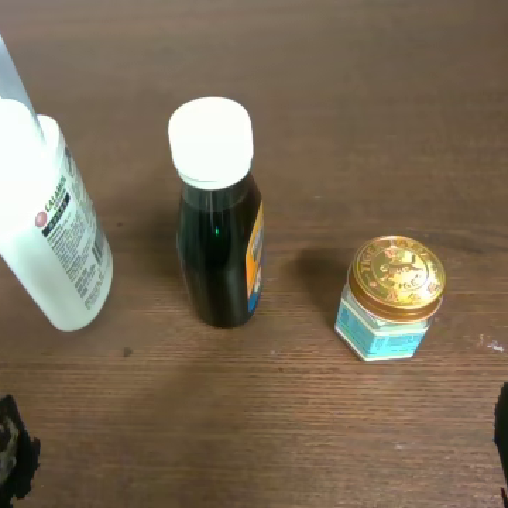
Q: What direction, left or right, puts the gripper in line with the container at (392,291)? Use a full sentence.
A: Aligning the TCP with the container at (392,291) requires a shift to the right.
Q: What's the forward offset of the container at (392,291) from the fingertips along the tool axis (centimeters)? Use a full sentence.
A: The along-axis distance from the fingertips to the container at (392,291) works out to 9.2 centimeters.
Q: what's the side-to-side gap from the fingers to the dark bottle at (210,140)
Use centimeters. Use a full sentence.
A: Laterally, the dark bottle at (210,140) lies away from the gripper tips by 1.1 centimeters left.
Q: What's the approach-axis offset to the dark bottle at (210,140) from the fingertips (centimeters)? Use a full sentence.
A: The along-axis distance from the fingertips to the dark bottle at (210,140) works out to 9.1 centimeters.
Q: From the wrist camera's point of view, how high or low is the dark bottle at (210,140) relative to the gripper's aim (centimeters)? Use a full sentence.
A: In the gripper's frame, the dark bottle at (210,140) sits relative to its pointing line, up or down, at 4.0 centimeters up.
